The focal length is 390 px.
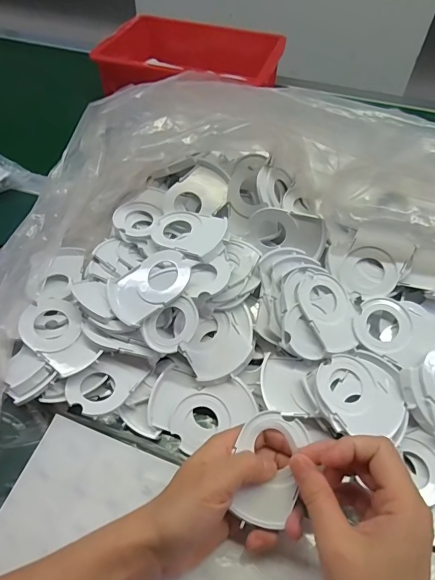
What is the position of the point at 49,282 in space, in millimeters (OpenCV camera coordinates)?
(-169, -7, 393)

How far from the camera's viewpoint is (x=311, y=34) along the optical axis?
1.017 meters

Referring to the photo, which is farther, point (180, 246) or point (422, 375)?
point (180, 246)

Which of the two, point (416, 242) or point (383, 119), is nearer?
point (383, 119)

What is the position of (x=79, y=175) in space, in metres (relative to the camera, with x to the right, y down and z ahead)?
(-0.151, -0.125, 0.430)

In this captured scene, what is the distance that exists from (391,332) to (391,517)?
17.9cm

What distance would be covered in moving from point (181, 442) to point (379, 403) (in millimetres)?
172

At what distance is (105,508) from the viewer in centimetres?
31.2

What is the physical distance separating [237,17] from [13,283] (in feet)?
3.284

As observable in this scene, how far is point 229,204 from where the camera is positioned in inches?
16.46

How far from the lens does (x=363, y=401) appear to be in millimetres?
331

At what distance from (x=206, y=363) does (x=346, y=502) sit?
15.4cm

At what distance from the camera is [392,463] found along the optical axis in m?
0.241

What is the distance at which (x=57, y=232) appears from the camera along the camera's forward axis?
0.401m

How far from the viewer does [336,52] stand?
102.7 cm

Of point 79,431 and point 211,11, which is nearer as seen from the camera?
point 79,431

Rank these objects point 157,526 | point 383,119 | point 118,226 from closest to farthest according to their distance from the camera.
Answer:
point 157,526 < point 383,119 < point 118,226

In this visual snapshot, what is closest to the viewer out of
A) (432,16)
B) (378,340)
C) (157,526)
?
(157,526)

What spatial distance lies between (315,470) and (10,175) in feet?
1.740

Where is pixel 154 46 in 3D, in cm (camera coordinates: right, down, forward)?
(-11.0, -42.5, 68.5)

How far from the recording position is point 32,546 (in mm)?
293

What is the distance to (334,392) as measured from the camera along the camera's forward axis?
1.095 ft

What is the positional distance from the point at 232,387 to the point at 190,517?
5.21 inches
